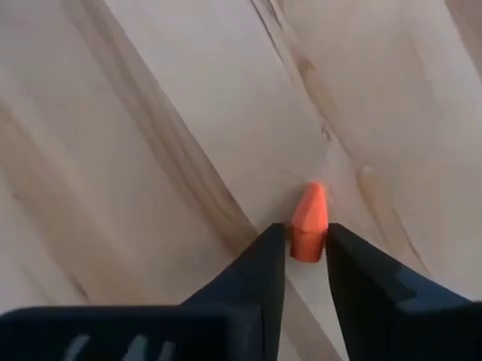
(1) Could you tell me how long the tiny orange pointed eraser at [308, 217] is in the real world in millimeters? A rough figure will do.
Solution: 24
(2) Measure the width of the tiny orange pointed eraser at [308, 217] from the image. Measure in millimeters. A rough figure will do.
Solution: 12
